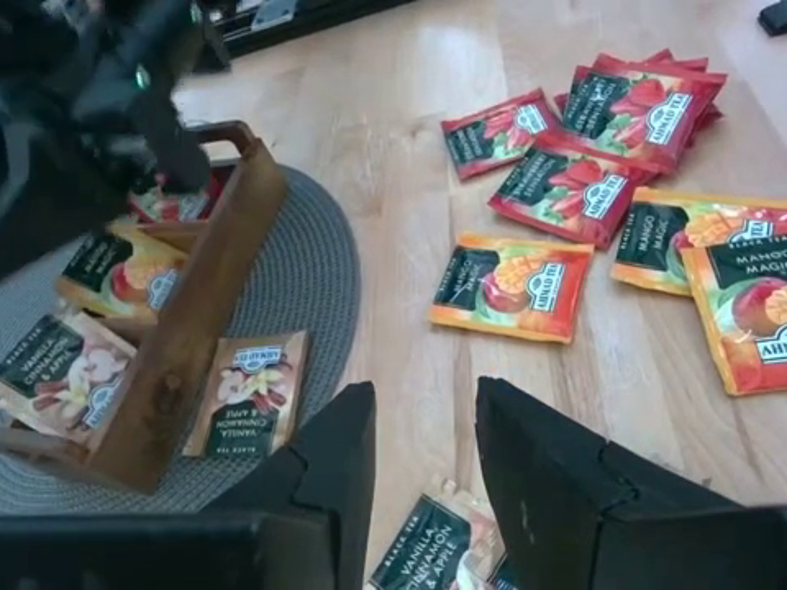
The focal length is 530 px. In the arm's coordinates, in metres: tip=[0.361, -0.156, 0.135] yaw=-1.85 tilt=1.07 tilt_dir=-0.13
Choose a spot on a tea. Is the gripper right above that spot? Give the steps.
Tea: at (784, 308)
Going straight down, the gripper lands at: (491, 567)
Gap right in the image ≈ 0.142 m
Gap up in the image ≈ 0.091 m
Image right, in the arm's axes = (cos(yaw), sin(yaw)) = (cos(-1.85), sin(-1.85)) = (-0.276, -0.961)
Image up, in the arm's axes = (-sin(yaw), cos(yaw)) = (0.961, -0.276)
Move = gap right × image right + gap up × image up = 0.142 × (-0.276, -0.961) + 0.091 × (0.961, -0.276) = (0.048, -0.162) m
New position = tip + move = (0.361, -0.156) + (0.048, -0.162) = (0.409, -0.318) m
Length of the move = √(0.048² + (-0.162)²) = 0.169 m
Lined up (within 0.02 m)? 0.169 ≥ 0.02, so no
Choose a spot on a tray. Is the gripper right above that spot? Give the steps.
Tray: at (179, 304)
Going straight down, the gripper lands at: (491, 567)
Gap right in the image ≈ -0.158 m
Gap up in the image ≈ 0.144 m
Image right, in the arm's axes = (cos(yaw), sin(yaw)) = (cos(-1.85), sin(-1.85)) = (-0.276, -0.961)
Image up, in the arm's axes = (-sin(yaw), cos(yaw)) = (0.961, -0.276)
Move = gap right × image right + gap up × image up = -0.158 × (-0.276, -0.961) + 0.144 × (0.961, -0.276) = (0.182, 0.112) m
New position = tip + move = (0.361, -0.156) + (0.182, 0.112) = (0.543, -0.044) m
Length of the move = √(0.182² + 0.112²) = 0.214 m
Lined up (within 0.02 m)? 0.214 ≥ 0.02, so no
